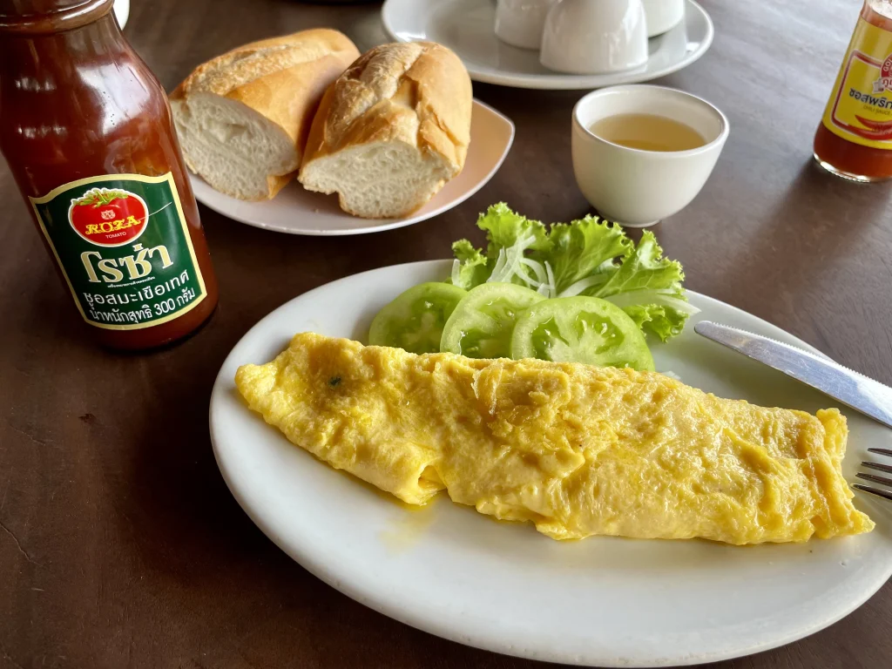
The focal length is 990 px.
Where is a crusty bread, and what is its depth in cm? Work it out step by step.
Position in the image: (256, 109)
Edge pixels: (195, 172), (334, 30)
Size in pixels = sqrt((334 - 195)^2 + (172 - 30)^2) = 199 px
Actual size ≈ 9.4 cm
Depth = focal length * actual size / size in pixels = 990 * 9.4 / 199 = 46.8 cm
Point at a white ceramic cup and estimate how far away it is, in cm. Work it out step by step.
Position in the image: (638, 169)
Edge pixels: (577, 179), (727, 122)
Size in pixels = sqrt((727 - 577)^2 + (179 - 122)^2) = 160 px
Actual size ≈ 7.3 cm
Depth = focal length * actual size / size in pixels = 990 * 7.3 / 160 = 45.2 cm
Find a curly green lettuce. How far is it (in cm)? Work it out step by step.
Position in the image: (578, 265)
Edge pixels: (458, 239), (696, 309)
Size in pixels = sqrt((696 - 458)^2 + (309 - 239)^2) = 248 px
Actual size ≈ 10.4 cm
Depth = focal length * actual size / size in pixels = 990 * 10.4 / 248 = 41.5 cm
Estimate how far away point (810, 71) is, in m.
0.599
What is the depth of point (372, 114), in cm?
45.0
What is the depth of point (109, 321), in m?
0.386
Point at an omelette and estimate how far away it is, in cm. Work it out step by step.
Position in the image: (561, 444)
Edge pixels: (235, 381), (851, 493)
Size in pixels = sqrt((851 - 235)^2 + (493 - 381)^2) = 626 px
Actual size ≈ 21.8 cm
Depth = focal length * actual size / size in pixels = 990 * 21.8 / 626 = 34.5 cm
